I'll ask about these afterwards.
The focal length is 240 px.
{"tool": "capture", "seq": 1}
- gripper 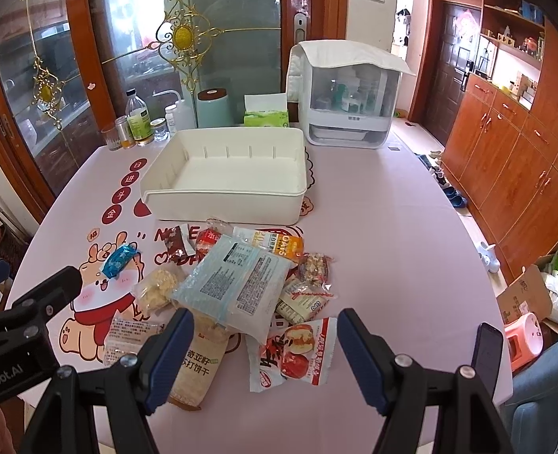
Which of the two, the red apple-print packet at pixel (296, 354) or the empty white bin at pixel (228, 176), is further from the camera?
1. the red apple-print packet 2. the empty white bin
2
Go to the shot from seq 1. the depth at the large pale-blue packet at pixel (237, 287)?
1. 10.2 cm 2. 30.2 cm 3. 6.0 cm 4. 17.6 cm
2
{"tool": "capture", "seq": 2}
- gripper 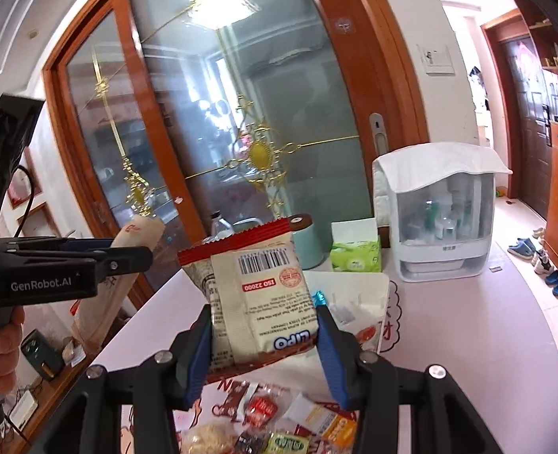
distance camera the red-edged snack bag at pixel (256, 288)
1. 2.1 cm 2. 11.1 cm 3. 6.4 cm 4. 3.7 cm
2
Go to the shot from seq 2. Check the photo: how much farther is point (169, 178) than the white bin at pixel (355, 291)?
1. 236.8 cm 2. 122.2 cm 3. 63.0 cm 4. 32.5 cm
4
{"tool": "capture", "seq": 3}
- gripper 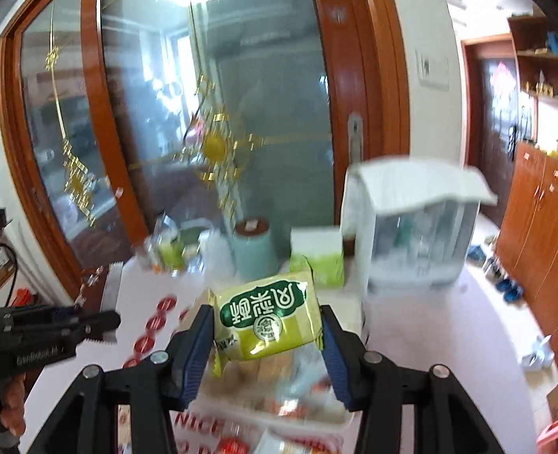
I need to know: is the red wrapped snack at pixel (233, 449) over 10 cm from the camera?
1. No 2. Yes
2
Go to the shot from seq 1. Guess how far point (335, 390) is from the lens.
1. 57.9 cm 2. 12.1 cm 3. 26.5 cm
3
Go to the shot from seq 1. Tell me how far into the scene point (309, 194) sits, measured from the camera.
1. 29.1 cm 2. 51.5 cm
2
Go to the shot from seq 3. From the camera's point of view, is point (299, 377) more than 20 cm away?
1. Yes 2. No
1
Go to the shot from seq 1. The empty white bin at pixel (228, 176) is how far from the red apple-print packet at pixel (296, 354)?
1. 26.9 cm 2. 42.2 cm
2
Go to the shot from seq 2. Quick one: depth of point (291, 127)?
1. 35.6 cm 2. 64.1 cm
2
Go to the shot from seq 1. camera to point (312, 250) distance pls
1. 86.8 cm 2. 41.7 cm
2
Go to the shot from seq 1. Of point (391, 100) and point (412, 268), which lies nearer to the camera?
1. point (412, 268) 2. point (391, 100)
1
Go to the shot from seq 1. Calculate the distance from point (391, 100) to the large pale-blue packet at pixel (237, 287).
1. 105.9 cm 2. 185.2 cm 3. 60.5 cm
3
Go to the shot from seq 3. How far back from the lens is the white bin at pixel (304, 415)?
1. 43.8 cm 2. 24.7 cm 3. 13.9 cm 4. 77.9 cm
2
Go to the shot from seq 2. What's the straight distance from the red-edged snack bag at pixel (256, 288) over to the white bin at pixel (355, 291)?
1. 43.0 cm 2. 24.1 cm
1
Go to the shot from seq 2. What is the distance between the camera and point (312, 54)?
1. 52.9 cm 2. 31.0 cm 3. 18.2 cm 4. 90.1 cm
1
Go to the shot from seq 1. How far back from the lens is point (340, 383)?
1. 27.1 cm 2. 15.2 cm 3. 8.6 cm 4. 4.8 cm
1
